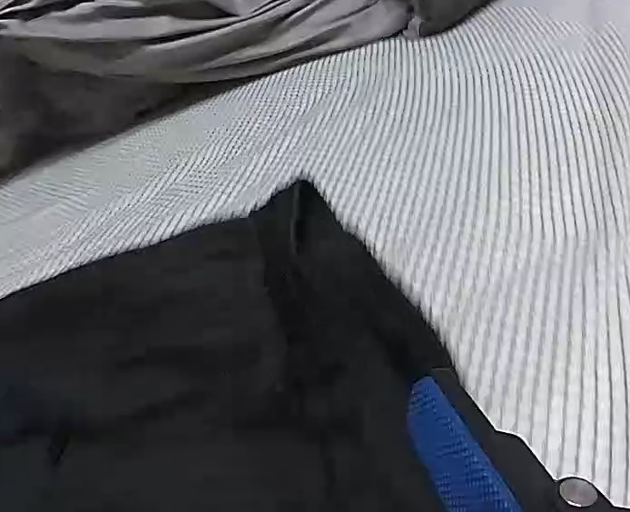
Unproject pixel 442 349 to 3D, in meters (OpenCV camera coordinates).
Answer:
(0.070, 0.050, 0.292)

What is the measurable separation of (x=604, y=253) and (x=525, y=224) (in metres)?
0.061

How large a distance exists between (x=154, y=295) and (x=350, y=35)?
50.0cm

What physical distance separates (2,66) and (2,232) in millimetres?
228

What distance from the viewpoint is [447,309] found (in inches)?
12.52

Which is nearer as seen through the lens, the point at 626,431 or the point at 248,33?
the point at 626,431

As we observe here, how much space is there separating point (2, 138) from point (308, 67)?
1.465 ft

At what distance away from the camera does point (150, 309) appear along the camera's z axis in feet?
1.238

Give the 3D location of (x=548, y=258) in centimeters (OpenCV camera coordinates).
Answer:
(14.8, 0.4, 32.9)

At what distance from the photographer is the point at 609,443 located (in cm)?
22.7

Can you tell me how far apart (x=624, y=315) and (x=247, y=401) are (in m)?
0.216

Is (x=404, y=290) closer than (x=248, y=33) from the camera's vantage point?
Yes

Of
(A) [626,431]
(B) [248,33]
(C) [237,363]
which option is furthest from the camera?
(B) [248,33]

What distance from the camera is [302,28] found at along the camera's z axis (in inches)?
28.13

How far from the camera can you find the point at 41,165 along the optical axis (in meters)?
0.732

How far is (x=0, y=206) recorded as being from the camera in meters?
0.653

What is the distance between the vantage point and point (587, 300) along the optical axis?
11.60 inches

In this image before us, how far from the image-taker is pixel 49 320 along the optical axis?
392 mm

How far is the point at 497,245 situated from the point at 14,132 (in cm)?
67.6

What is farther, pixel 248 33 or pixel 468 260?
pixel 248 33

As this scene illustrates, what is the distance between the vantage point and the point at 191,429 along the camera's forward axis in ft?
0.929

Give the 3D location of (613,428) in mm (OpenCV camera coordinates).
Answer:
(148, 83, 232)

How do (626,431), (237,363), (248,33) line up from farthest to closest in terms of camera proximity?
(248,33) → (237,363) → (626,431)
